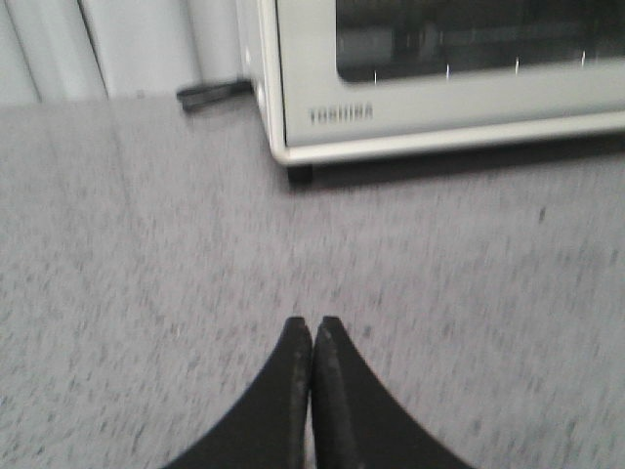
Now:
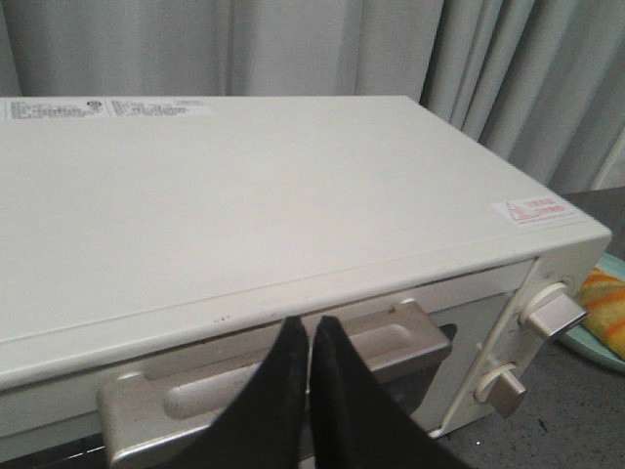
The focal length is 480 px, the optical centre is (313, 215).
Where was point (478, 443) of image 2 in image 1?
out of view
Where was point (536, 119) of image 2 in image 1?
out of view
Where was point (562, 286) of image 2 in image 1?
out of view
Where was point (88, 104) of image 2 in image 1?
out of view
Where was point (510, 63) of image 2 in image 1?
out of view
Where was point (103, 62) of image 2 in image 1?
out of view
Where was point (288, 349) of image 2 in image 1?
on the gripper
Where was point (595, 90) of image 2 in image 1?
out of view
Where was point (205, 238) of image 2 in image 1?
out of view
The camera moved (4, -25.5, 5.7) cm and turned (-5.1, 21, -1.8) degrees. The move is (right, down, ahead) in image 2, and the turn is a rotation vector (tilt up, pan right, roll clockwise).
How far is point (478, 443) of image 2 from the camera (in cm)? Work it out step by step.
Match in image 1: out of view, so can't triangulate
Estimated depth ≈ 38.3 cm
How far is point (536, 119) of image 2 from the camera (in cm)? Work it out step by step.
Match in image 1: out of view, so can't triangulate
Estimated depth ≈ 70.7 cm
